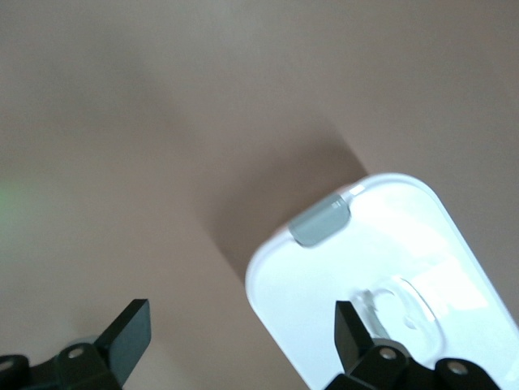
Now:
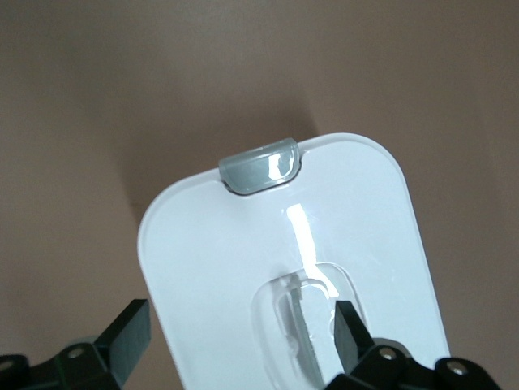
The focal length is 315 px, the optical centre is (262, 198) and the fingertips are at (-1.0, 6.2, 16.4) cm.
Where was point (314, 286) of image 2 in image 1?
[385, 295]
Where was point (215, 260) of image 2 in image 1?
[305, 295]
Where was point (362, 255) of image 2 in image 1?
[416, 264]
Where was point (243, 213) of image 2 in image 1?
[316, 257]
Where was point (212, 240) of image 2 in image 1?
[300, 282]
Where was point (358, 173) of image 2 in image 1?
[397, 205]
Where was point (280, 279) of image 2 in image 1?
[356, 295]
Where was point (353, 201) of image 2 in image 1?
[398, 226]
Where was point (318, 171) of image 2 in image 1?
[365, 212]
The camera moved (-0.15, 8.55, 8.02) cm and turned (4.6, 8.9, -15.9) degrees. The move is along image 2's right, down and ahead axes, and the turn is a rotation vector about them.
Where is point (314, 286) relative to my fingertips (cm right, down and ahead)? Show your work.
Same point in image 1: (385, 295)
Lens distortion: small
With the camera's turn undone = (385, 295) rotated by (-4.6, -8.9, 15.9) degrees = (301, 342)
Disparity in y = 342 − 286 = 56 px
Pixels from centre = 342 − 198 = 144 px
Depth = (focal length × move down − pixels from centre × move ahead) / disparity = (315 × 8.55 − 144 × 8.02) / 56 = (2693.25 − 1154.88) / 56 = 1538.37 / 56 = 27.5 cm
Right of the camera = (x − centre x) × depth / focal length = (314 − 262) × 27.5 / 315 = 4.5 cm
Down from the camera = (y − centre y) × depth / focal length = (286 − 198) × 27.5 / 315 = 7.7 cm
Offset = (right, down, depth) − fingertips = (4.5, 7.7, 27.5) − (-1.0, 6.2, 16.4) = (5.5, 1.5, 11.1) cm
Between the fingers? no
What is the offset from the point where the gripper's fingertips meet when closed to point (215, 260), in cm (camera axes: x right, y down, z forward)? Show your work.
Same point in image 1: (305, 295)
Lens distortion: small
With the camera's turn undone = (305, 295) rotated by (-4.6, -8.9, 15.9) degrees = (224, 324)
Disparity in y = 324 − 260 = 64 px
Pixels from centre = 324 − 198 = 126 px
Depth = (focal length × move down − pixels from centre × move ahead) / disparity = (315 × 8.55 − 126 × 8.02) / 64 = (2693.25 − 1010.52) / 64 = 1682.73 / 64 = 26.3 cm
Right of the camera = (x − centre x) × depth / focal length = (215 − 262) × 26.3 / 315 = -3.9 cm
Down from the camera = (y − centre y) × depth / focal length = (260 − 198) × 26.3 / 315 = 5.2 cm
Offset = (right, down, depth) − fingertips = (-3.9, 5.2, 26.3) − (-1.0, 6.2, 16.4) = (-2.9, -1.0, 9.9) cm
Between the fingers? no
